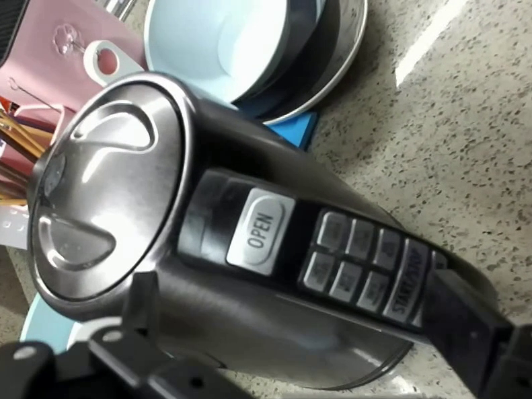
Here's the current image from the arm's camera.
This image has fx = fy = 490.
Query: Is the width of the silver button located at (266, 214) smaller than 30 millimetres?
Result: yep
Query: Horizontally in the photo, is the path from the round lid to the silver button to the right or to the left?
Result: right
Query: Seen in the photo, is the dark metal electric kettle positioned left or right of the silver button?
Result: left
